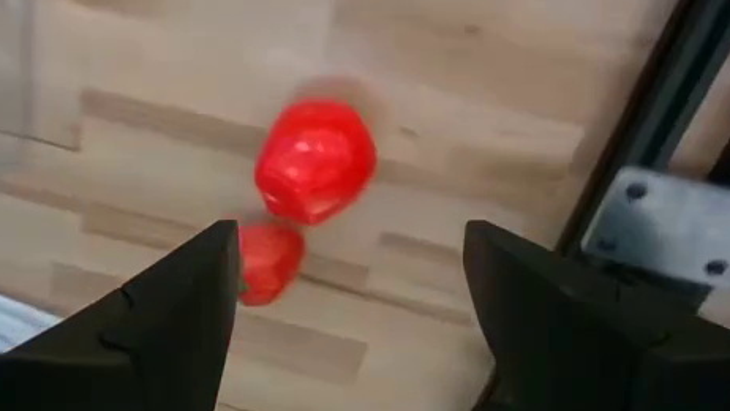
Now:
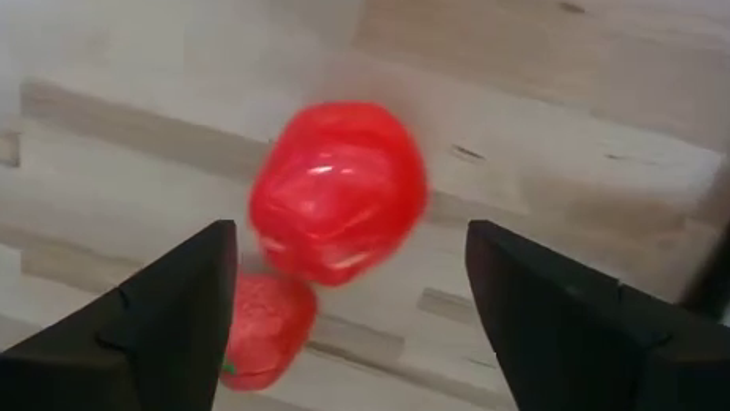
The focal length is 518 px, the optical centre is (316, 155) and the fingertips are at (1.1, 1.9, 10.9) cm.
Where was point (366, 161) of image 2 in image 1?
[333, 140]
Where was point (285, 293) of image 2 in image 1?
[280, 234]
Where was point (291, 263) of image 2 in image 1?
[283, 211]
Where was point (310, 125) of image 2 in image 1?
[293, 117]
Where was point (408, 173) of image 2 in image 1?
[361, 147]
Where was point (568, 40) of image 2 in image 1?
[473, 53]
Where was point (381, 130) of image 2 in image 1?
[342, 119]
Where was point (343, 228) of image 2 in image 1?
[319, 186]
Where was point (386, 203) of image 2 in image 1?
[344, 168]
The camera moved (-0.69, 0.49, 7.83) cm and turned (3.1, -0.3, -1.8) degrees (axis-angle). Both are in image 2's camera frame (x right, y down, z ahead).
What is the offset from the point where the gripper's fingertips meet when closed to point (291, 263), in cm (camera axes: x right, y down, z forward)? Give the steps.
Match in image 1: (283, 211)
Lens distortion: small
Corrected for the turn = (283, 211) rotated by (-3.1, 0.3, 1.8) degrees = (283, 238)
Parallax in y = 238 - 263 = -25 px
Pixels from centre = 238 - 155 = 83 px
Depth = (focal length * move down - pixels from centre * move ahead) / parallax = (518 * 0.49 - 83 * 7.83) / (-25) = (253.82 - 649.89) / (-25) = -396.07 / (-25) = 15.8 cm
Right of the camera = (x - centre x) * depth / focal length = (291 - 316) * 15.8 / 518 = -0.8 cm
Down from the camera = (y - centre y) * depth / focal length = (263 - 155) * 15.8 / 518 = 3.3 cm
From the fingertips = (right, down, depth) - fingertips = (-0.8, 3.3, 15.8) - (1.1, 1.9, 10.9) = (-1.9, 1.4, 4.9) cm
Between the fingers? no
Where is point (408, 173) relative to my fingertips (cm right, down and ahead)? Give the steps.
Match in image 1: (361, 147)
Lens distortion: small
Corrected for the turn = (361, 147) rotated by (-3.1, 0.3, 1.8) degrees = (364, 176)
Parallax in x = 364 - 408 = -44 px
Pixels from centre = 364 - 316 = 48 px
Depth = (focal length * move right - pixels from centre * move ahead) / parallax = (518 * (-0.69) - 48 * 7.83) / (-44) = (-357.42 - 375.84) / (-44) = -733.26 / (-44) = 16.7 cm
Right of the camera = (x - centre x) * depth / focal length = (408 - 316) * 16.7 / 518 = 3.0 cm
Down from the camera = (y - centre y) * depth / focal length = (173 - 155) * 16.7 / 518 = 0.6 cm
From the fingertips = (right, down, depth) - fingertips = (3.0, 0.6, 16.7) - (1.1, 1.9, 10.9) = (1.9, -1.3, 5.8) cm
Between the fingers? no
